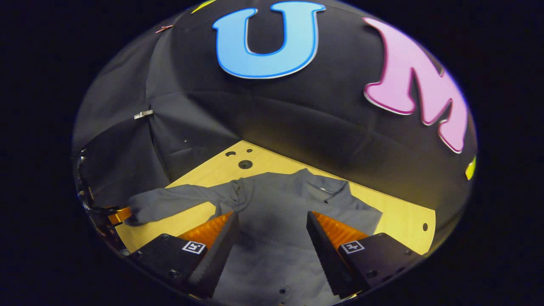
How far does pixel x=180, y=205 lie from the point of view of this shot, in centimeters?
31.5 cm.
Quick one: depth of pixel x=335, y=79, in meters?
0.214 m.
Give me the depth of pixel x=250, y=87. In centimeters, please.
33.2 cm.
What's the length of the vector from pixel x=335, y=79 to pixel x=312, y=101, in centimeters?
8.7 cm.
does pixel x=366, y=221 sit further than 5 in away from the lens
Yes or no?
Yes.
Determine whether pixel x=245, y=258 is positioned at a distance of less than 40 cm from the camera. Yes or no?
Yes.
